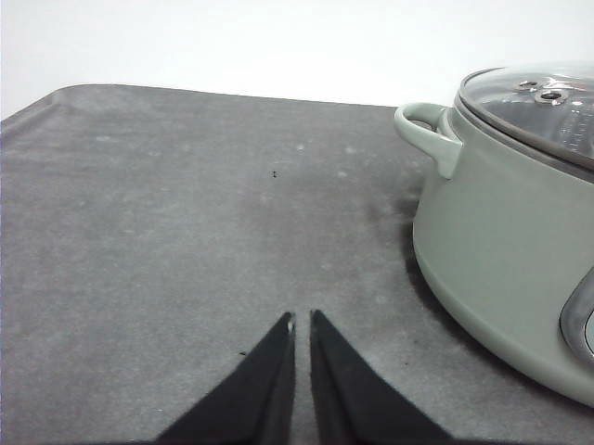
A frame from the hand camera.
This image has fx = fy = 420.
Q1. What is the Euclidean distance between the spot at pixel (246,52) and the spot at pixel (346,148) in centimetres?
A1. Best guess: 26 cm.

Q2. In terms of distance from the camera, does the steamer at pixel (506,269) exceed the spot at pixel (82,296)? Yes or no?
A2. no

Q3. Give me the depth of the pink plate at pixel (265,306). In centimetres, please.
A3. I don't see the pink plate anywhere in the frame.

